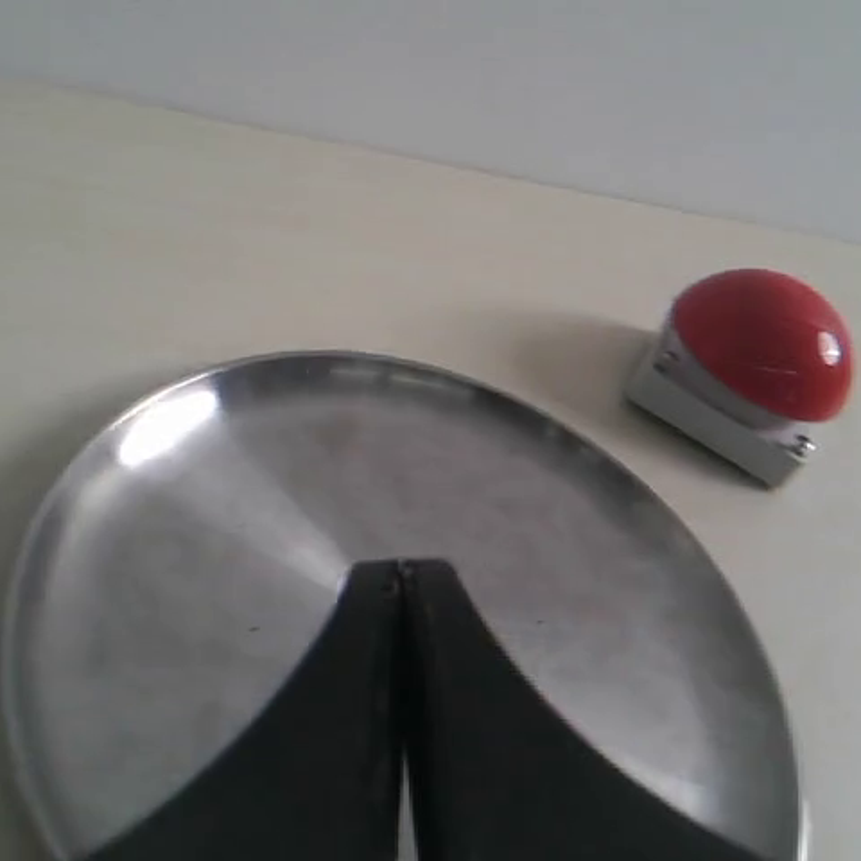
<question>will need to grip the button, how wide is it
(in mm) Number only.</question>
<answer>86</answer>
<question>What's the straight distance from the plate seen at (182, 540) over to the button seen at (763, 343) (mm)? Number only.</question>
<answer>261</answer>
